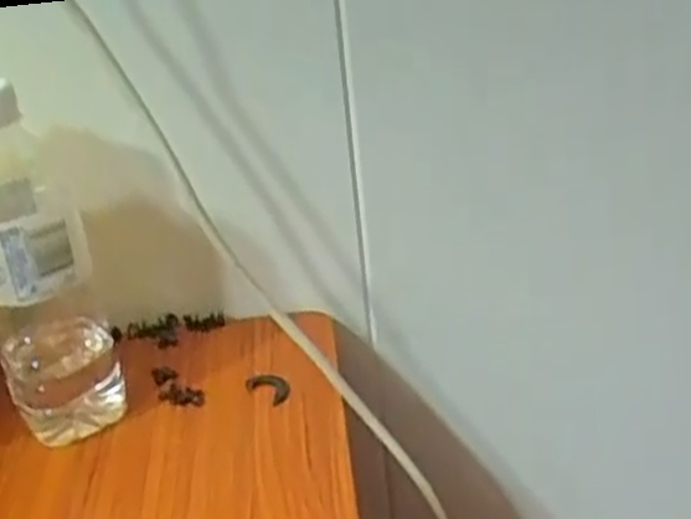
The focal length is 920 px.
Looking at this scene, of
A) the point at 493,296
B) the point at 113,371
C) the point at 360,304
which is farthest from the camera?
the point at 360,304

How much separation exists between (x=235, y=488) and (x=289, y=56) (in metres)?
0.308

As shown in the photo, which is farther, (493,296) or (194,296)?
(194,296)

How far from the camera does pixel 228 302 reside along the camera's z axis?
0.667 metres

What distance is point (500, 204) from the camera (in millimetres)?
404

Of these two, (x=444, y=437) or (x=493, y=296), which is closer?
(x=493, y=296)

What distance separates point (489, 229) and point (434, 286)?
0.087 meters

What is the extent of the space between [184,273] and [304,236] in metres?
0.091

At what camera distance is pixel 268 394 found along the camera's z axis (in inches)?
22.51

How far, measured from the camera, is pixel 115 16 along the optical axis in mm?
583

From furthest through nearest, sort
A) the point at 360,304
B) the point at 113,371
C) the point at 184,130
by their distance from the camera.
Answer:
the point at 360,304, the point at 184,130, the point at 113,371

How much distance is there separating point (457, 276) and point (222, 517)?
17.9cm

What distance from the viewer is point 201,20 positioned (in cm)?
58.3

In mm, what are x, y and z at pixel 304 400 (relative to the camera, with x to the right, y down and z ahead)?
(-25, 87, 563)

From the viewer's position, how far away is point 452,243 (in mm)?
455

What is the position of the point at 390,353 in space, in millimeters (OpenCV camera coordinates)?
(33, 70, 683)

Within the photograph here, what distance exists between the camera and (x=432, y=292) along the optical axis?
520 millimetres

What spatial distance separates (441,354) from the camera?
598 millimetres

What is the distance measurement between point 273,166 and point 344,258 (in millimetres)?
91

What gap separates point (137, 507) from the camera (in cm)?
50.0

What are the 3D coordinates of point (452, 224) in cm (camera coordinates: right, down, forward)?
(5.0, -1.7, 43.2)

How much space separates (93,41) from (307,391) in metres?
0.241

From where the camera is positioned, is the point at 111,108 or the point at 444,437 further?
the point at 444,437
